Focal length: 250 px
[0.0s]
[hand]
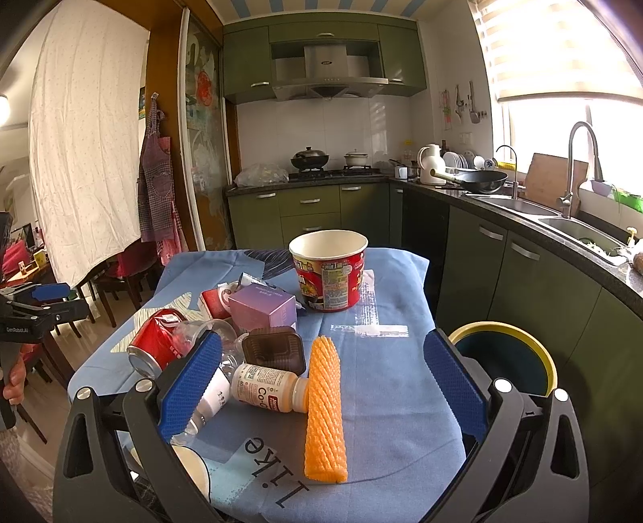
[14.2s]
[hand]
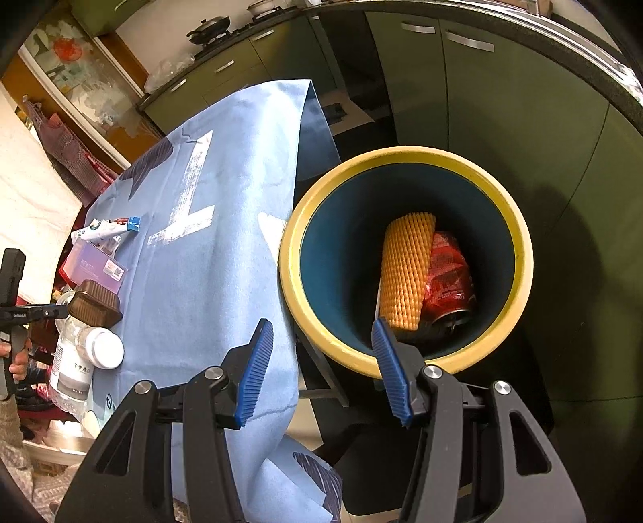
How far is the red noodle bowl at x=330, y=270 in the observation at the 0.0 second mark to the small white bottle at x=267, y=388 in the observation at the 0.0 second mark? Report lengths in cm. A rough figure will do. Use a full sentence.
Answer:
The actual distance between the red noodle bowl at x=330, y=270 in the observation at the 0.0 second mark and the small white bottle at x=267, y=388 in the observation at the 0.0 second mark is close to 20 centimeters.
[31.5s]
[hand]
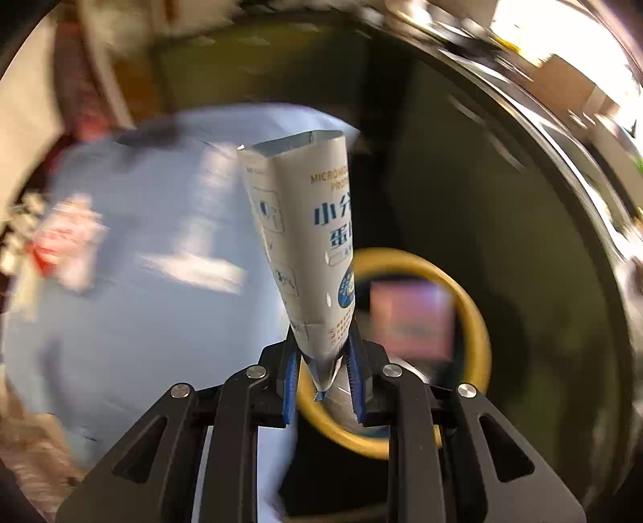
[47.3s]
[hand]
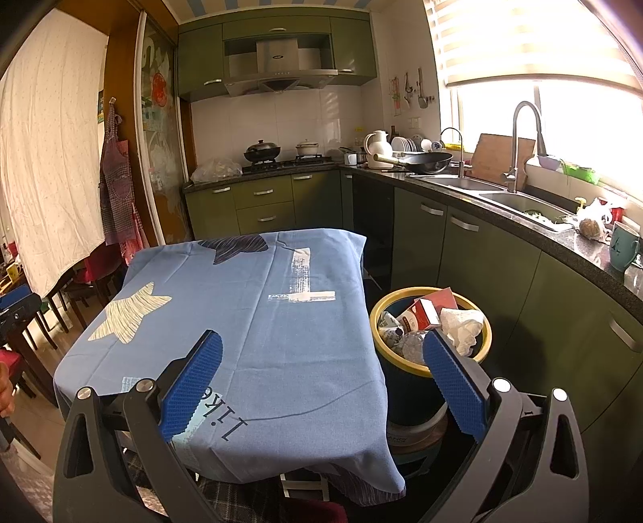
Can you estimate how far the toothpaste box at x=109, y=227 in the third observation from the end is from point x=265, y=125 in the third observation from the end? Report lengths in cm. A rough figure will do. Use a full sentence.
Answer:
Point x=265, y=125 in the third observation from the end and the toothpaste box at x=109, y=227 in the third observation from the end are 27 centimeters apart.
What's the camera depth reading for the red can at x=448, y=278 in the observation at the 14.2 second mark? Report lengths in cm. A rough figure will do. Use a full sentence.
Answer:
The distance from the camera to the red can at x=448, y=278 in the observation at the 14.2 second mark is 25 centimeters.
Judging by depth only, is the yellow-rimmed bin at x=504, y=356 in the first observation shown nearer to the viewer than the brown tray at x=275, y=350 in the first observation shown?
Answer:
no
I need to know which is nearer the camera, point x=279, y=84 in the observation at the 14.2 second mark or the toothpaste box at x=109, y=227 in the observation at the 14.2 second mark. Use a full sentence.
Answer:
Between point x=279, y=84 in the observation at the 14.2 second mark and the toothpaste box at x=109, y=227 in the observation at the 14.2 second mark, the one more in the foreground is the toothpaste box at x=109, y=227 in the observation at the 14.2 second mark.
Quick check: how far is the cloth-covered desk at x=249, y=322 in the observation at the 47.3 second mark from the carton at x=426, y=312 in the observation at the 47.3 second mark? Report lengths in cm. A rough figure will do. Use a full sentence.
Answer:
In the real scene, the cloth-covered desk at x=249, y=322 in the observation at the 47.3 second mark and the carton at x=426, y=312 in the observation at the 47.3 second mark are separated by 29 centimeters, point to point.
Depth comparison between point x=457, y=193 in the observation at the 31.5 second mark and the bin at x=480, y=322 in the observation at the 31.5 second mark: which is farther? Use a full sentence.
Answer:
Comparing the bin at x=480, y=322 in the observation at the 31.5 second mark and point x=457, y=193 in the observation at the 31.5 second mark, the more distant object is point x=457, y=193 in the observation at the 31.5 second mark.
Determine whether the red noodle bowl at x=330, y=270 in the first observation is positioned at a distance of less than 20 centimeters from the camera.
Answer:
no
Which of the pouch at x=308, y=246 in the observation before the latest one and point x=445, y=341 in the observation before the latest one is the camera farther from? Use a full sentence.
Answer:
As for the pouch at x=308, y=246 in the observation before the latest one and point x=445, y=341 in the observation before the latest one, the farther away is point x=445, y=341 in the observation before the latest one.
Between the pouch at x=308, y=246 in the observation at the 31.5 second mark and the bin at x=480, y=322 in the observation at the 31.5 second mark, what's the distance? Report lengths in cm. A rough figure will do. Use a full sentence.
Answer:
Between the pouch at x=308, y=246 in the observation at the 31.5 second mark and the bin at x=480, y=322 in the observation at the 31.5 second mark, the distance is 30 centimeters.
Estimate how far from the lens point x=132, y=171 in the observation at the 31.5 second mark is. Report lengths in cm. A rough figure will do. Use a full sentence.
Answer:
Point x=132, y=171 in the observation at the 31.5 second mark lies at roughly 29 centimeters from the camera.
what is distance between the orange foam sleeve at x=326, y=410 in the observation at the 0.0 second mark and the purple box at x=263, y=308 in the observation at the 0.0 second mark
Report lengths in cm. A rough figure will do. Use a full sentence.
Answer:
The vector from the orange foam sleeve at x=326, y=410 in the observation at the 0.0 second mark to the purple box at x=263, y=308 in the observation at the 0.0 second mark has a length of 15 centimeters.
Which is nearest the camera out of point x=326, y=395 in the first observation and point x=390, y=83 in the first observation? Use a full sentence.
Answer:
Weighing point x=326, y=395 in the first observation against point x=390, y=83 in the first observation for camera distance, the nearer is point x=326, y=395 in the first observation.
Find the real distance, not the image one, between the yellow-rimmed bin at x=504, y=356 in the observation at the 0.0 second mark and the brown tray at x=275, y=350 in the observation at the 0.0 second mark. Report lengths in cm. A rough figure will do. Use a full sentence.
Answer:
In the real scene, the yellow-rimmed bin at x=504, y=356 in the observation at the 0.0 second mark and the brown tray at x=275, y=350 in the observation at the 0.0 second mark are separated by 44 centimeters, point to point.
